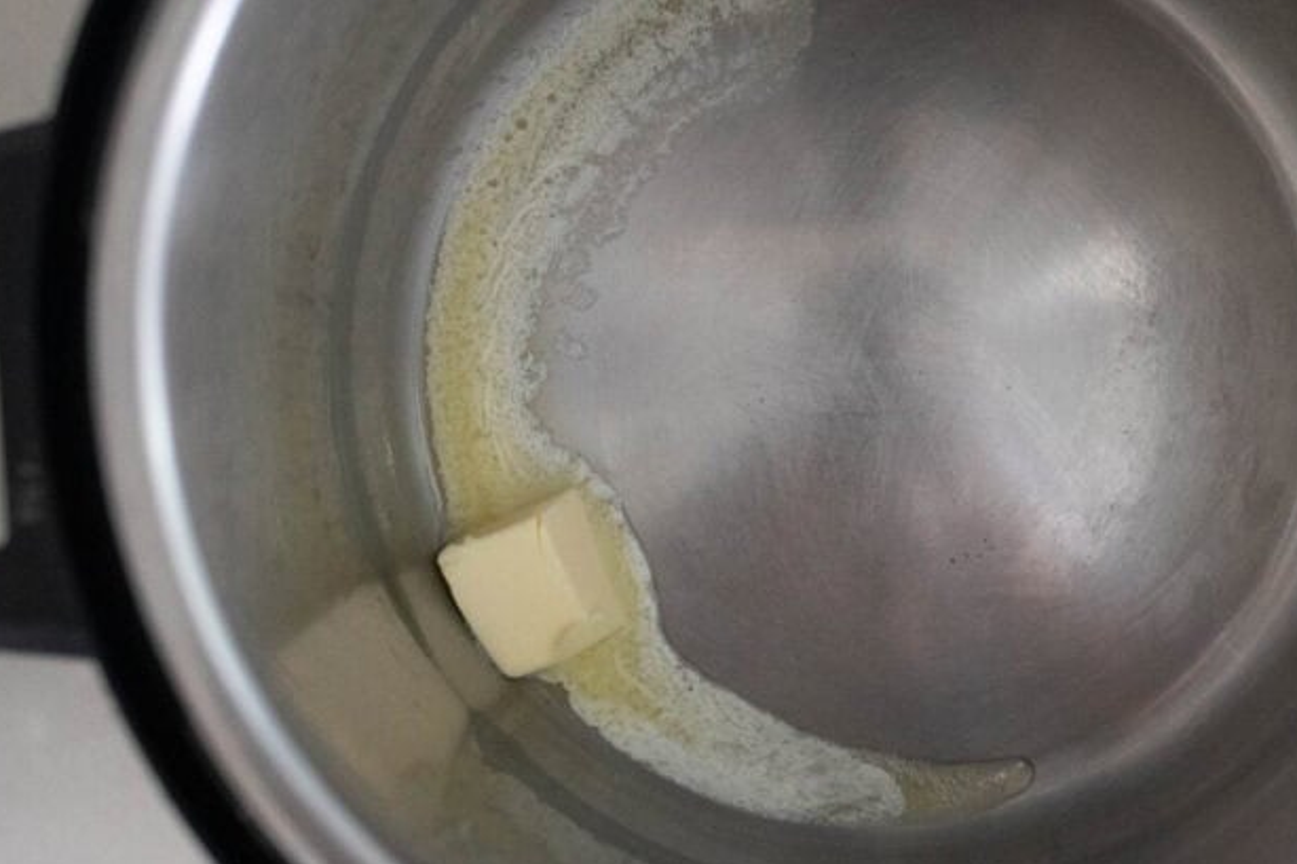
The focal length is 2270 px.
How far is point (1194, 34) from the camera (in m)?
0.487
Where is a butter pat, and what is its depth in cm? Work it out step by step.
Position in the image: (541, 584)
Edge pixels: (472, 624), (619, 535)
Span in the image = √((619 - 472)² + (624 - 535)²) = 172 px
Real span ≈ 3.3 cm
Distance = focal length · real span / span in the image = 2270 · 3.3 / 172 = 43.6 cm
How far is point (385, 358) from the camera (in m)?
0.458
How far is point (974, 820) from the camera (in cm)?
46.7
